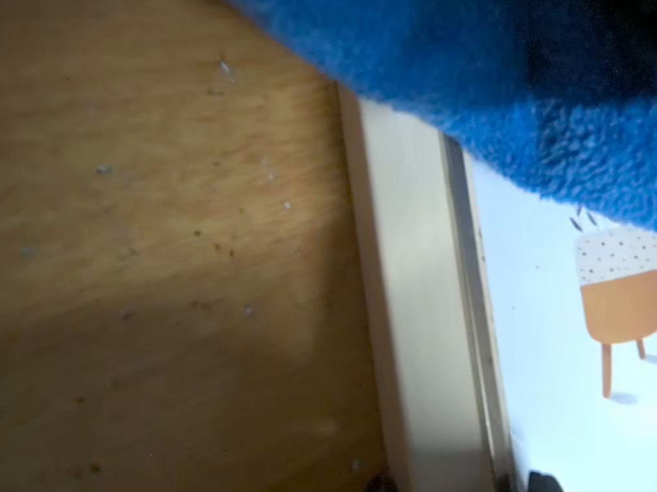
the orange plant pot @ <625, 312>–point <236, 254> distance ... 10.1 centimeters
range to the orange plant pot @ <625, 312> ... 10.7 centimeters
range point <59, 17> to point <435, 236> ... 8.1 centimeters
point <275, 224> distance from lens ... 9.9 centimeters
